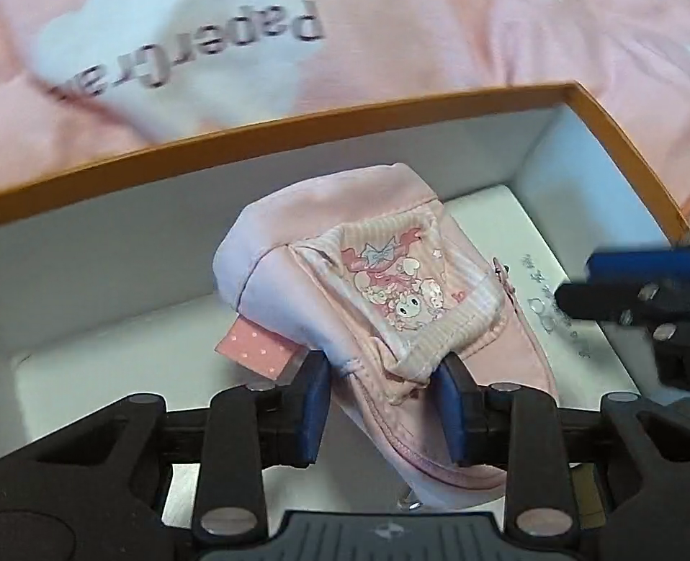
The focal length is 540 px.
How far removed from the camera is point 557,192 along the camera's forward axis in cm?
27.0

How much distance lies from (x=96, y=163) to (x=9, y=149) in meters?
0.13

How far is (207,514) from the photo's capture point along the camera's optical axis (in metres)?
0.07

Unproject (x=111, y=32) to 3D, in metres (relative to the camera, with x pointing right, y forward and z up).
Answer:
(-0.133, 0.256, 0.135)

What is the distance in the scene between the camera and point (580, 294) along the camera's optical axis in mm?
201

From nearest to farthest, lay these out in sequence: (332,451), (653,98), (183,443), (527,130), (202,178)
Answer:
(183,443), (202,178), (332,451), (527,130), (653,98)

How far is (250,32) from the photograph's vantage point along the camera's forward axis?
271 mm

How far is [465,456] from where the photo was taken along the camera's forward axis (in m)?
0.10

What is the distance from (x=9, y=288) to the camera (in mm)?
183

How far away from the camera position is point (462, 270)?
0.17m

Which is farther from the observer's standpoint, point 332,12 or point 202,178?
point 332,12

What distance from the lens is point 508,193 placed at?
29.9cm

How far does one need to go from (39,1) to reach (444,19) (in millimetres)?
255

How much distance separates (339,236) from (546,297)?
0.17 meters

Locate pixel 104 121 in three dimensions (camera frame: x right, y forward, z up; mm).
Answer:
(-135, 268, 86)

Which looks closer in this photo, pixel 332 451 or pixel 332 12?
pixel 332 451

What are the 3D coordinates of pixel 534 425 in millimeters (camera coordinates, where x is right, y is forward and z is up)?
(33, 87, -26)

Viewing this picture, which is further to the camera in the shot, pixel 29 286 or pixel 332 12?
pixel 332 12

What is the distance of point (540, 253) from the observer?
0.29m

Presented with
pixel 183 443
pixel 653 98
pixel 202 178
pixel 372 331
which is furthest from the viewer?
pixel 653 98

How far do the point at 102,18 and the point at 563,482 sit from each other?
0.31 metres

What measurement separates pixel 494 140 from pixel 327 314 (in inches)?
6.21

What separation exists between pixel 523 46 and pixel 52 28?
0.29 metres
